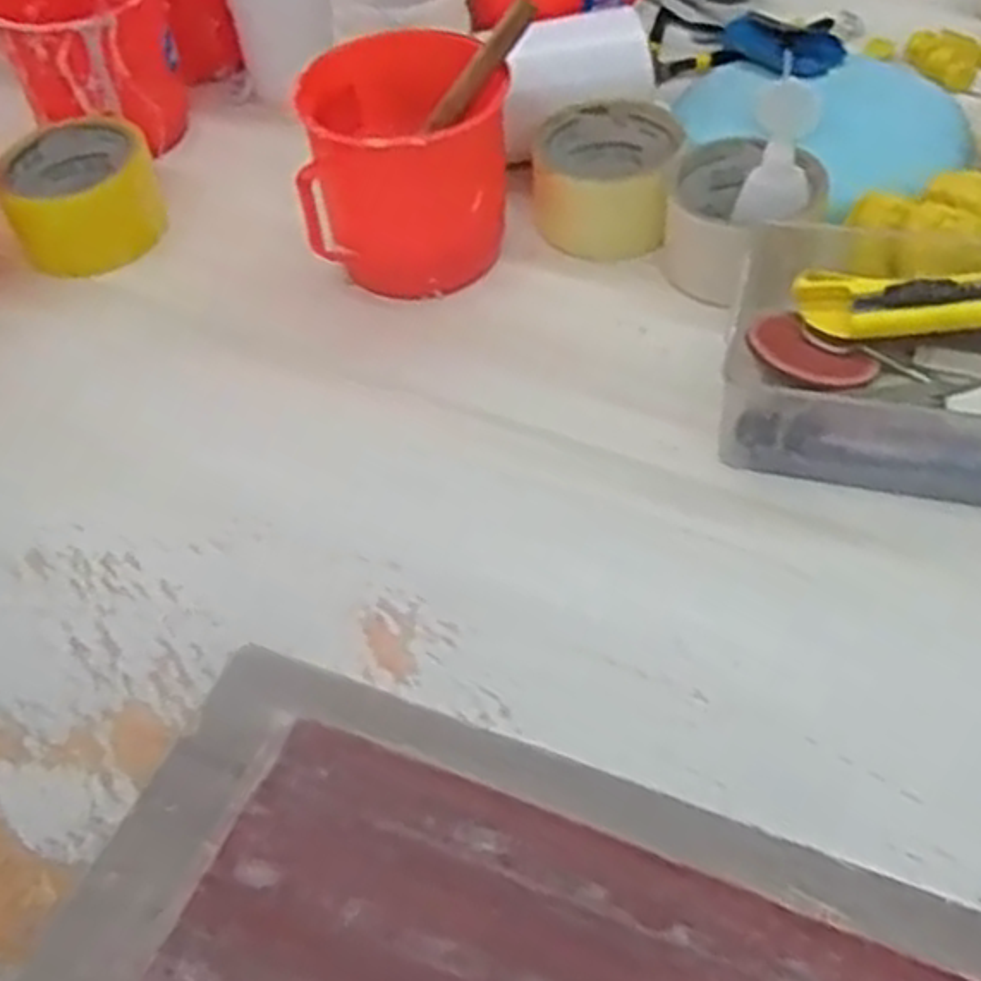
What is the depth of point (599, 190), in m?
0.661
